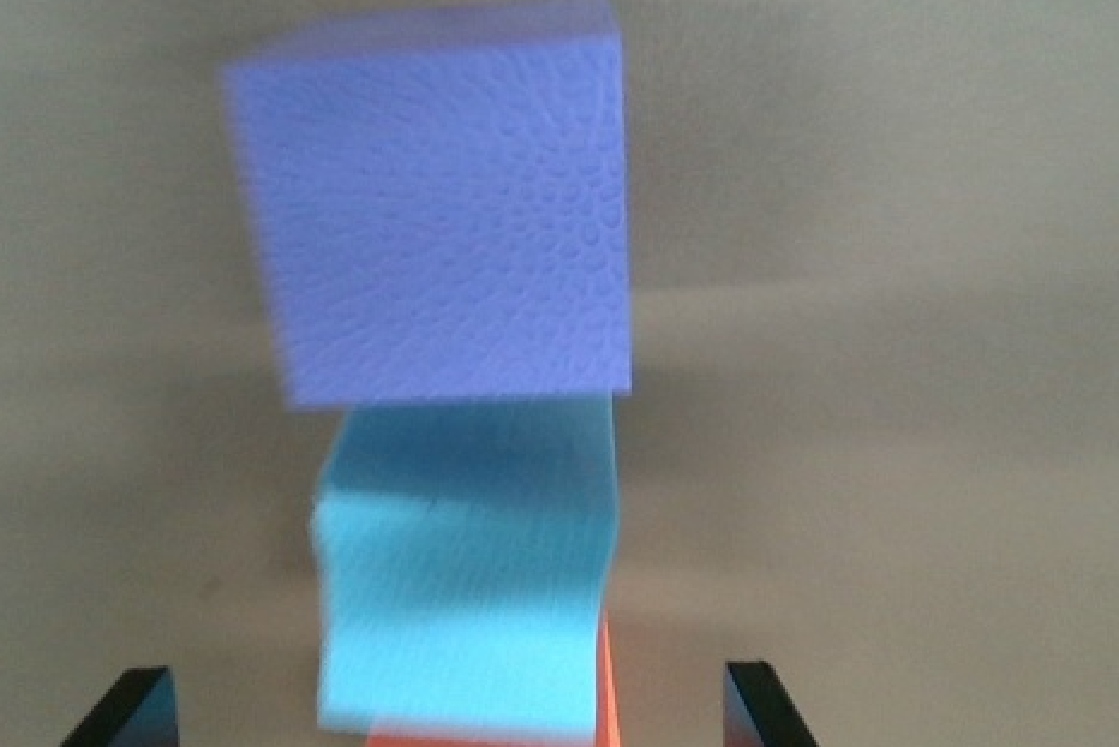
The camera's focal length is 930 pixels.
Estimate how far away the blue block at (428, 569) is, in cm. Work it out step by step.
Physical size ≈ 5.5 cm
Opposite edges: (320, 569), (608, 569)
Size in the image = 608 - 320 = 288 px
Distance from the camera = focal length * physical size / size in the image = 930 * 5.5 / 288 = 17.8 cm
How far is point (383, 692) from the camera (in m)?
0.18
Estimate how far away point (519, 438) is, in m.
0.18
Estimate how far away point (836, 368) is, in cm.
23.1
